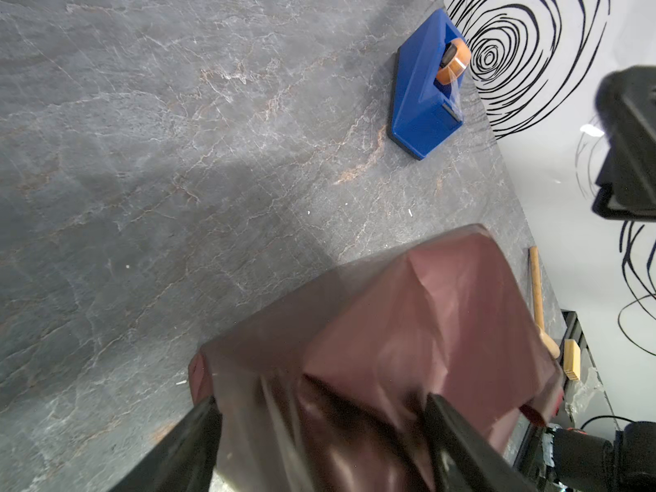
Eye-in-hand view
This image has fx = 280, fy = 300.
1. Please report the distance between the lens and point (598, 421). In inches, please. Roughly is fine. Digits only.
20
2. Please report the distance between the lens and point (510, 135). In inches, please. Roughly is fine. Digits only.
23
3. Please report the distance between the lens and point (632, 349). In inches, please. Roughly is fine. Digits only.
21
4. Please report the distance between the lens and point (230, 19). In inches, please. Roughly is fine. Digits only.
9
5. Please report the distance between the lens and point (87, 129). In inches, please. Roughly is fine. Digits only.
6
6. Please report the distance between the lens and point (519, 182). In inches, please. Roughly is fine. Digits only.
23
